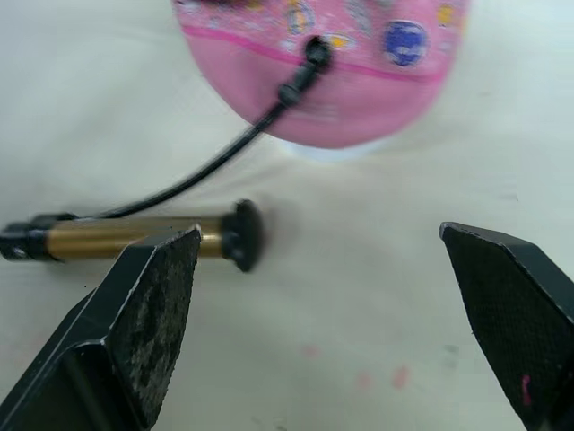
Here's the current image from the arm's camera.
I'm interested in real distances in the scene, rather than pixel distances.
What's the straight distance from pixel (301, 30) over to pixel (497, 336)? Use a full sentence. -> A string stretched from pixel (301, 30) to pixel (497, 336) would measure 18.9 centimeters.
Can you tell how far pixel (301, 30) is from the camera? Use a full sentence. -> The depth of pixel (301, 30) is 20.5 centimeters.
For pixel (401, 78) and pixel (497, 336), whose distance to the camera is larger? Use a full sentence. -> Of pixel (401, 78) and pixel (497, 336), the more distant from the viewpoint is pixel (401, 78).
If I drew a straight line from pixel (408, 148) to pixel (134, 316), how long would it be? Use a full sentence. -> The estimated distance from pixel (134, 316) to pixel (408, 148) is 24.0 centimeters.
